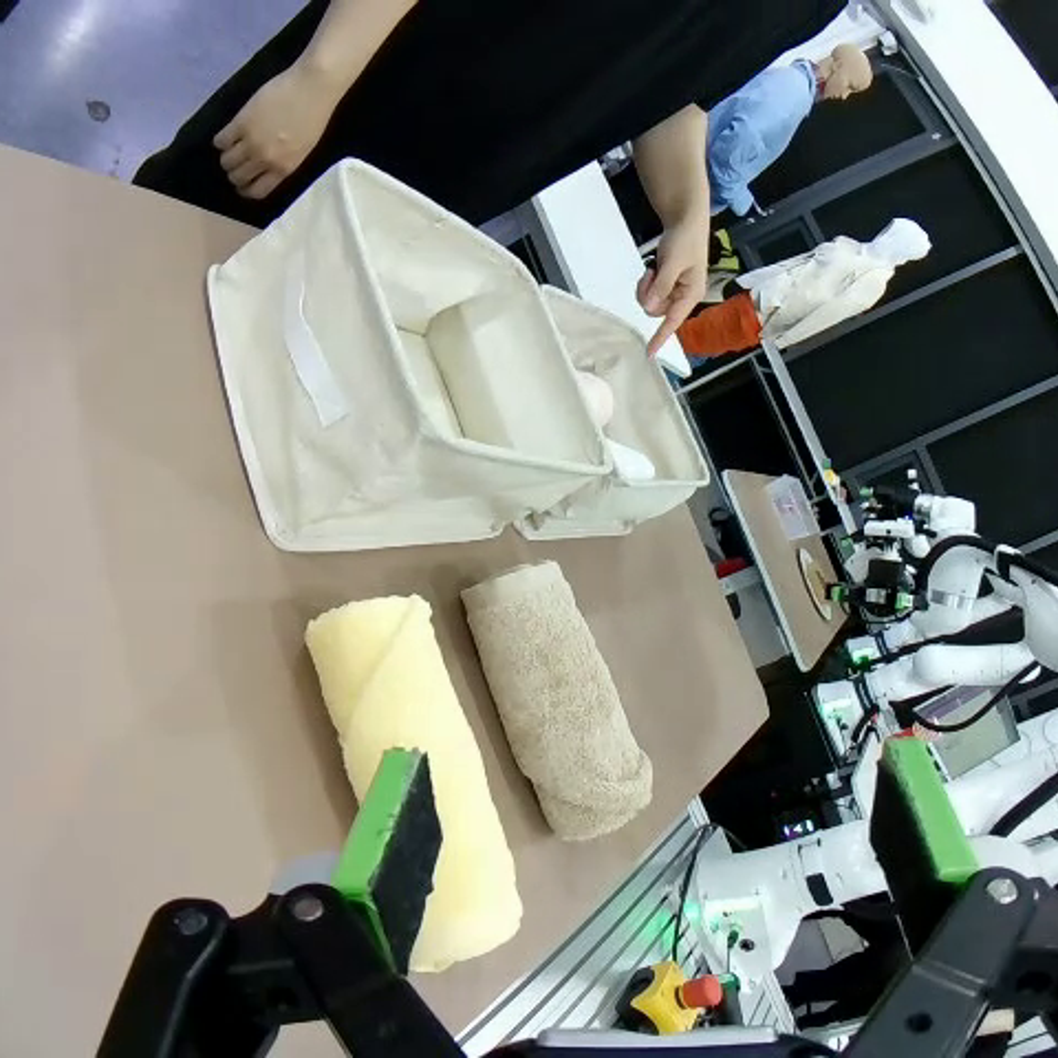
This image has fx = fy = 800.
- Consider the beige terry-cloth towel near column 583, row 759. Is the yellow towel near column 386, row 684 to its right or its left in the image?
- Left
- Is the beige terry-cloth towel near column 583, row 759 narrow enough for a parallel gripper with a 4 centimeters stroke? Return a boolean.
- False
